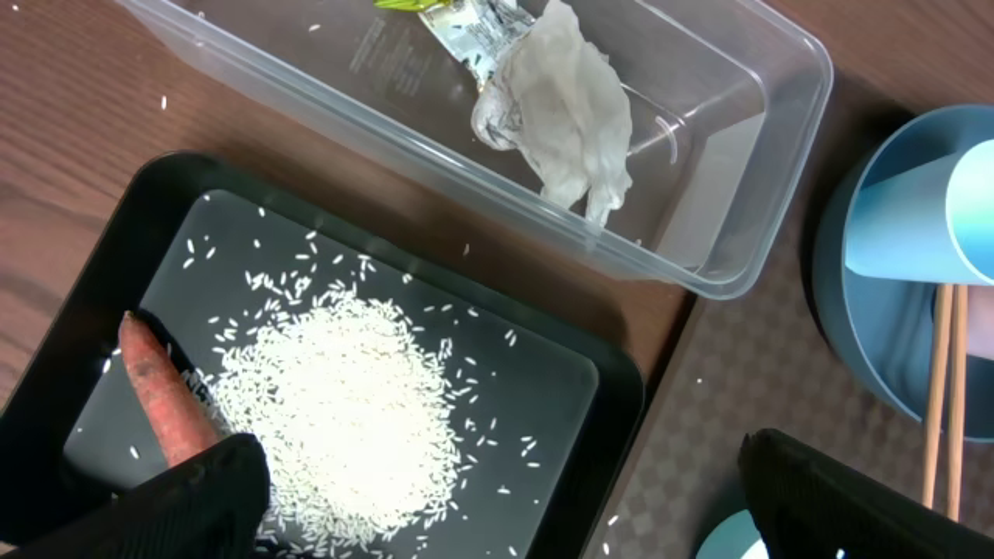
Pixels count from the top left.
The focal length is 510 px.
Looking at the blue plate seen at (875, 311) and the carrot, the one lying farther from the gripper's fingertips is the blue plate.
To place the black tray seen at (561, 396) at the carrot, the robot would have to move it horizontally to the left in the image.
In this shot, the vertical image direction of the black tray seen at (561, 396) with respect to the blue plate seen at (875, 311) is down.
